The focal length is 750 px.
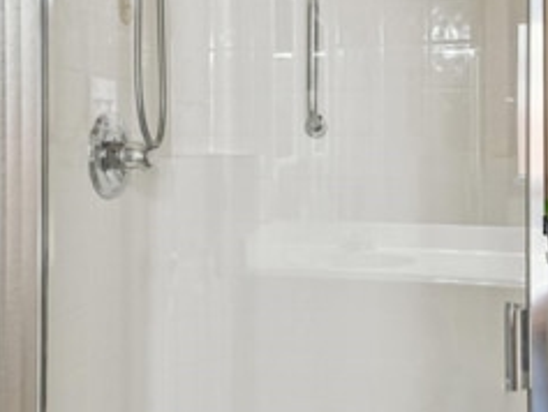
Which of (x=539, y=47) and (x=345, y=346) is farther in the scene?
(x=345, y=346)

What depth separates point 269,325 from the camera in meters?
2.05

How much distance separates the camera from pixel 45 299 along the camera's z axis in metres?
1.41

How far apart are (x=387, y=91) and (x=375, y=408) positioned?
2.75 ft

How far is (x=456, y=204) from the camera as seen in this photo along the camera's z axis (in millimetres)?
1863

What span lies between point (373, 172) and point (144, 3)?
725mm

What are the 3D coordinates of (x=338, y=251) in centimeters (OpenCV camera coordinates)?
(18, 12, 201)

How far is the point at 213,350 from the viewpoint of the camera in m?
2.03

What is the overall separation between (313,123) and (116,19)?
23.8 inches

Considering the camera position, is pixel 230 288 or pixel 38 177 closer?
pixel 38 177

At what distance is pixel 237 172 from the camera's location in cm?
202

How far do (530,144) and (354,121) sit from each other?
2.19 ft

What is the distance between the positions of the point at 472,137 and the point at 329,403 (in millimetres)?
806

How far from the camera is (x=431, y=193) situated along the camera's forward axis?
191 centimetres

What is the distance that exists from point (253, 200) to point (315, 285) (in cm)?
29

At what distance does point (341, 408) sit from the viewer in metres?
2.03

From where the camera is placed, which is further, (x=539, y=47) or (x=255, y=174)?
(x=255, y=174)

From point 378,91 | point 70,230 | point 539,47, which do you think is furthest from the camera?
point 378,91

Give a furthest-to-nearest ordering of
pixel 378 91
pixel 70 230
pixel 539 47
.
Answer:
pixel 378 91
pixel 70 230
pixel 539 47

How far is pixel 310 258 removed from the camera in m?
2.02

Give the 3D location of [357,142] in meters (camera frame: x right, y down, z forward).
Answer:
(0.22, -0.17, 1.96)

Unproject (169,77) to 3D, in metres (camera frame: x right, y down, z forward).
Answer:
(-0.26, -0.32, 1.83)

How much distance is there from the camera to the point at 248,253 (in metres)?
2.04
